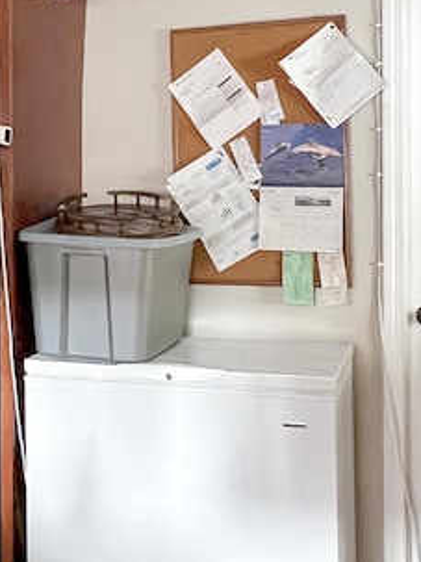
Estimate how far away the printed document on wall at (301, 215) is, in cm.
285.7
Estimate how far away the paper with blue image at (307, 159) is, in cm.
285.2
